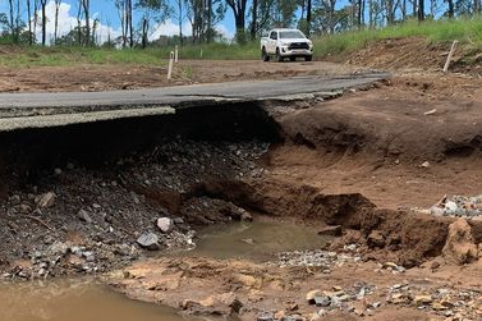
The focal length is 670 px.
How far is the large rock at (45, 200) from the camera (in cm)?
914.1
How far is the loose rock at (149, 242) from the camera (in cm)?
925.0
